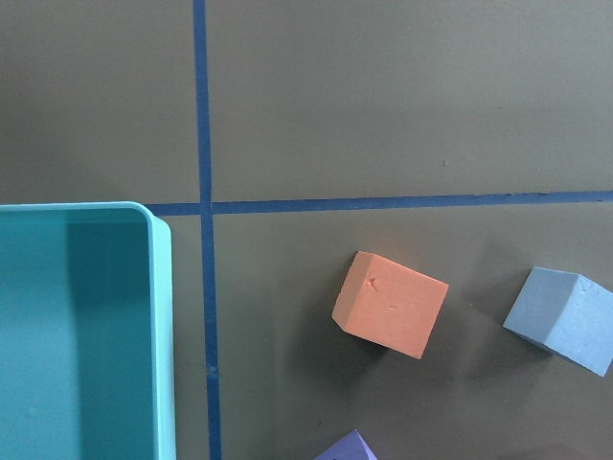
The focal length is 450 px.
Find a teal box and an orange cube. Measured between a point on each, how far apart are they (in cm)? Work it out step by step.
Teal box: at (86, 270), depth ≈ 35.3 cm
Orange cube: at (388, 304), depth ≈ 32.7 cm
Difference in the image plane ≈ 23.5 cm
Depth difference = 35.3 − 32.7 = 2.6 cm
Distance = √(difference in the image plane² + depth difference²) = √(23.5² + 2.6²) = 23.6 cm
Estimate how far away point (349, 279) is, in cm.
36.8
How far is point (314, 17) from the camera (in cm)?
37.3
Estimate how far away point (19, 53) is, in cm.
34.6
